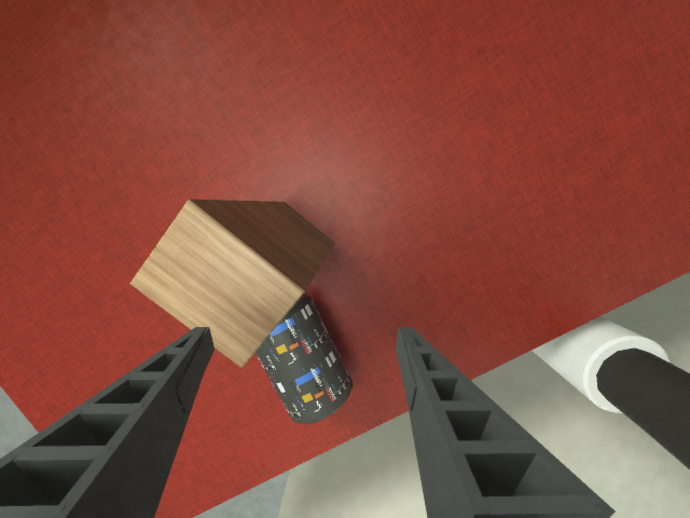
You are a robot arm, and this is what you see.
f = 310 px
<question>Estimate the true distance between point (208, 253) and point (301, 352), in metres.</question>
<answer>0.167 m</answer>
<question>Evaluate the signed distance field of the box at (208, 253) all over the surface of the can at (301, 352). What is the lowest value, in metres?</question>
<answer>0.011 m</answer>
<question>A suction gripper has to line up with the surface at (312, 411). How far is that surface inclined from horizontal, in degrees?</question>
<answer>1 deg</answer>
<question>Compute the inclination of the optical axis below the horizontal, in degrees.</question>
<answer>80 deg</answer>
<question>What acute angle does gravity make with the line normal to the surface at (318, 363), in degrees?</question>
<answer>41 deg</answer>
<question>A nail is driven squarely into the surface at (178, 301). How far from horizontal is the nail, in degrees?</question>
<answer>90 deg</answer>
